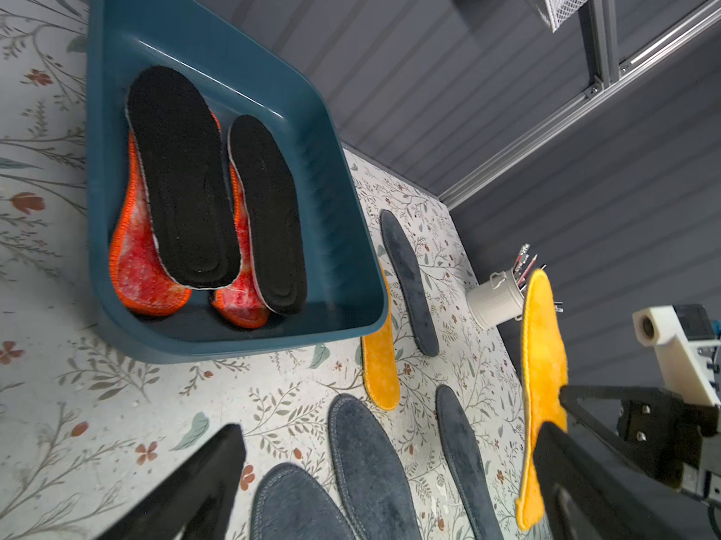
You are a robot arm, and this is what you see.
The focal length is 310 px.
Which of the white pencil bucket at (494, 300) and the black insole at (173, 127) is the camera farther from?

the white pencil bucket

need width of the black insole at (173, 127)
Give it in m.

roughly 0.070 m

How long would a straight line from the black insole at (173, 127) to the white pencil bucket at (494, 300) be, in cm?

roughly 59.1 cm

